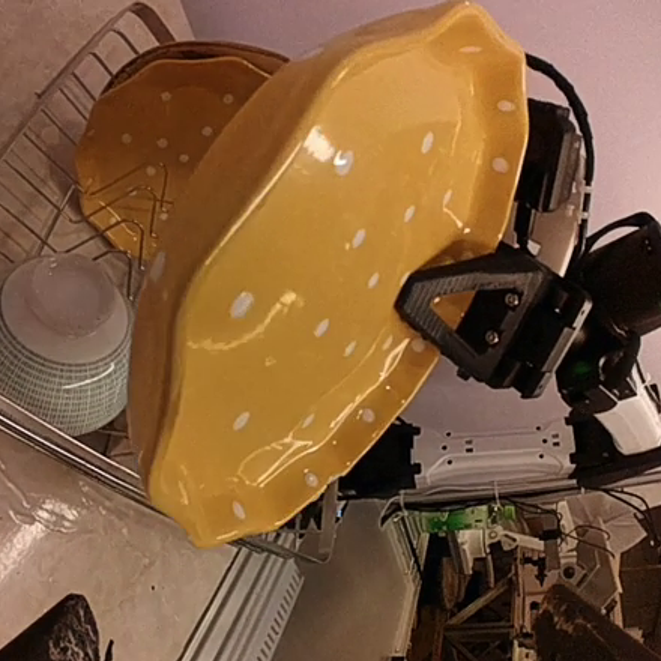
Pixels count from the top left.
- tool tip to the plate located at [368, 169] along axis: 0.09 meters
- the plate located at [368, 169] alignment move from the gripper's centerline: Right: 0.02 meters, up: 0.07 meters
